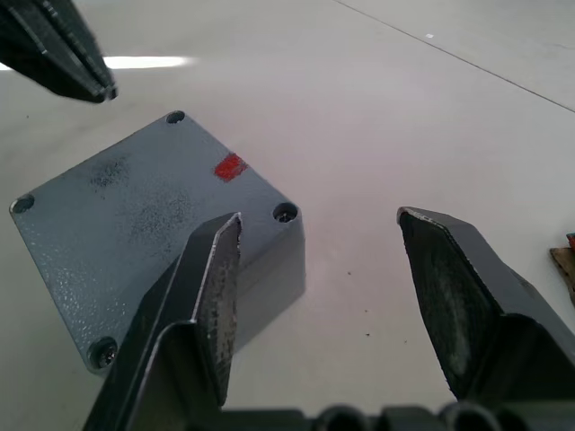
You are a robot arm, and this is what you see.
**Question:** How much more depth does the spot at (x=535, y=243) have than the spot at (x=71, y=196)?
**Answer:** 34 mm

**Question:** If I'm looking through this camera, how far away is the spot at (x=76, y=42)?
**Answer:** 108 mm

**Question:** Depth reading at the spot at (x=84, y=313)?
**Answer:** 100 mm

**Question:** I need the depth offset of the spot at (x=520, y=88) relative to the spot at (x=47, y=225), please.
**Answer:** 106 mm

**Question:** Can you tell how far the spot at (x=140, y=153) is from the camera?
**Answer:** 137 mm

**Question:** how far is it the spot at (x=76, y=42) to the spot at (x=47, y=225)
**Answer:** 61 mm

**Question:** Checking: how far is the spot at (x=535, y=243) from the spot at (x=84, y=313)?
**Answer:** 183 mm

